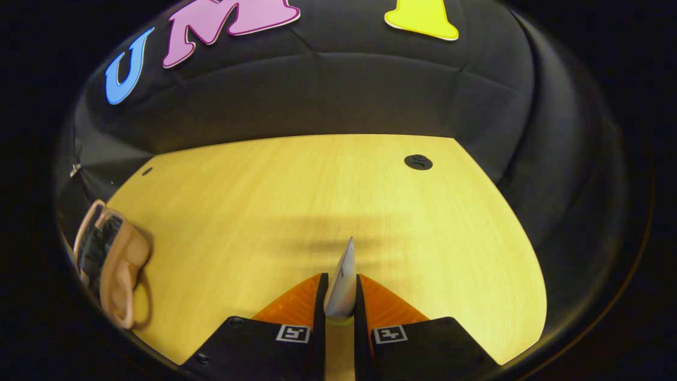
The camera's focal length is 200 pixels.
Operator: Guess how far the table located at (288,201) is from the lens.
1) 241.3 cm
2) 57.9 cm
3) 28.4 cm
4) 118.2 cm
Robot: 3) 28.4 cm
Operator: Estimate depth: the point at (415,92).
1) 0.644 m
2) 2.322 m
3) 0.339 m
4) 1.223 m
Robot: 3) 0.339 m
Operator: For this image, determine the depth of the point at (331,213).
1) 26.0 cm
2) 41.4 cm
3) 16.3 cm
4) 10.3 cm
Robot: 1) 26.0 cm
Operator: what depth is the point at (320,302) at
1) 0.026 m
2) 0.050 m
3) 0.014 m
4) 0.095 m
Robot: 4) 0.095 m
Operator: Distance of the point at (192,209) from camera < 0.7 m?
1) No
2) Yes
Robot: 2) Yes
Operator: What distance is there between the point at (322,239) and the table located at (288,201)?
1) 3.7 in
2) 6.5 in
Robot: 1) 3.7 in
